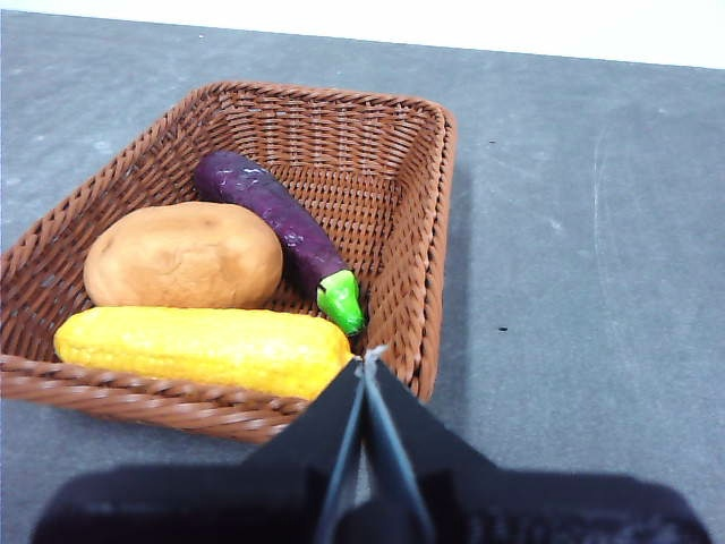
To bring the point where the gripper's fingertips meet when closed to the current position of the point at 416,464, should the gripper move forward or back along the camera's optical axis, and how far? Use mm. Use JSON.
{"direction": "back", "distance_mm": 53}

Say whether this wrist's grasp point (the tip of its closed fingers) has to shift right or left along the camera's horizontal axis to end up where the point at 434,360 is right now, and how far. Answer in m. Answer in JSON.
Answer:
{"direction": "right", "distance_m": 0.024}

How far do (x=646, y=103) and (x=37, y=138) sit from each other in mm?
599

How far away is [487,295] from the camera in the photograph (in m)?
0.314

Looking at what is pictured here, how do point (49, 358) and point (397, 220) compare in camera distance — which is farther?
point (397, 220)

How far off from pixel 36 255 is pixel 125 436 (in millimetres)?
92

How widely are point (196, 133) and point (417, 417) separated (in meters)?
0.324

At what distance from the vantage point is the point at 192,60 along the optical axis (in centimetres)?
60.3

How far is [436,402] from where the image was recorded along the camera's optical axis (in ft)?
0.829

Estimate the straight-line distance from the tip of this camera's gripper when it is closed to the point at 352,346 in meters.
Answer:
0.126

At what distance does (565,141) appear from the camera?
0.479 m

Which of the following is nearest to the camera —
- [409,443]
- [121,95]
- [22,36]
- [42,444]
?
[409,443]

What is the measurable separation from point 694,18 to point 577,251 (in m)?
0.470

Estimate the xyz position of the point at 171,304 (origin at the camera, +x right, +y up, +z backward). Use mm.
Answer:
(-90, -15, -231)

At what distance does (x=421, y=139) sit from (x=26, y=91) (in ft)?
1.387

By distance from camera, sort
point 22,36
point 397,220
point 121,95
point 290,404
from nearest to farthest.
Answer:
point 290,404
point 397,220
point 121,95
point 22,36

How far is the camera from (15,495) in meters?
0.209

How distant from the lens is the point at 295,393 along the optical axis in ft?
0.661

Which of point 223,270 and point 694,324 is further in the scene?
point 694,324

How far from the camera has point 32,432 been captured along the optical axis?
0.757ft

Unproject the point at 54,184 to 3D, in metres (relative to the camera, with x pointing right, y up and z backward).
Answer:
(-0.239, 0.065, -0.387)

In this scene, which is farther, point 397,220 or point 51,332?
point 397,220

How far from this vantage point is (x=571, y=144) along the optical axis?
0.474 m

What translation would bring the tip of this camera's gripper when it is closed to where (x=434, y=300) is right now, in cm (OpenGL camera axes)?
(2.6, 1.3, -8.0)

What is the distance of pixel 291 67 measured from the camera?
1.983 ft

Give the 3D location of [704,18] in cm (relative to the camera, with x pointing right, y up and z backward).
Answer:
(40.4, 30.6, -61.8)

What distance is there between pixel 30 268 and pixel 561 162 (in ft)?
1.302
